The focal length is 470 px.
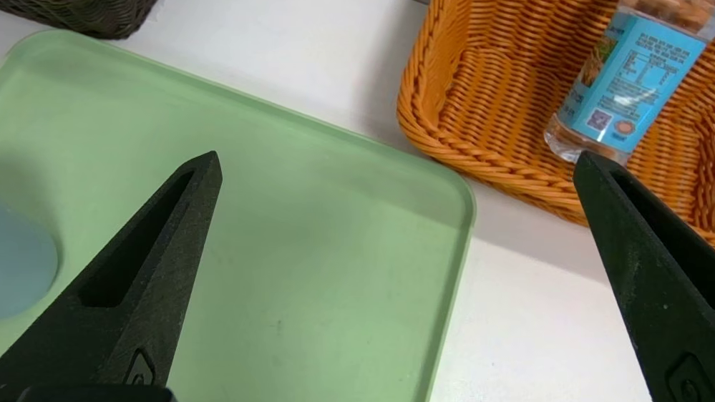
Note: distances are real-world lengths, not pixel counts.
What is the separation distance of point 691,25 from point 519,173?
14.7 cm

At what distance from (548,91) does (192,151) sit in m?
0.306

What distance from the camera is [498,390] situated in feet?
1.061

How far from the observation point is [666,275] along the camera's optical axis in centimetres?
8.1

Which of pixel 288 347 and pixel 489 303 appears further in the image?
pixel 489 303

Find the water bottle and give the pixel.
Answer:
[639, 68]

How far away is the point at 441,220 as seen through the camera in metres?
0.360

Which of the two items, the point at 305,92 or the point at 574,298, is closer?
the point at 574,298

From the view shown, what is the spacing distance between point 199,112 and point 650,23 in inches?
12.86

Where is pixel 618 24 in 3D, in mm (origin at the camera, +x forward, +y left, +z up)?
(313, -179, 121)

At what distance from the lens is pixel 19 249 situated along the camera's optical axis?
259mm

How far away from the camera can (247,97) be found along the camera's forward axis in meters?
0.366

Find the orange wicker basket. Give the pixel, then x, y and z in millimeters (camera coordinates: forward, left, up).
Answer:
(482, 98), at (394, -106, 88)

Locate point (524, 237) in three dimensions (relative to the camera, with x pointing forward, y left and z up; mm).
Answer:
(366, -131, -29)

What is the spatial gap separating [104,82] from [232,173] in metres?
0.130

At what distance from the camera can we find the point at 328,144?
371 mm

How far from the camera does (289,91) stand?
386 millimetres

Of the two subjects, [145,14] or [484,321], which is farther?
[145,14]

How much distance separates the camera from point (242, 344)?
31.2 centimetres
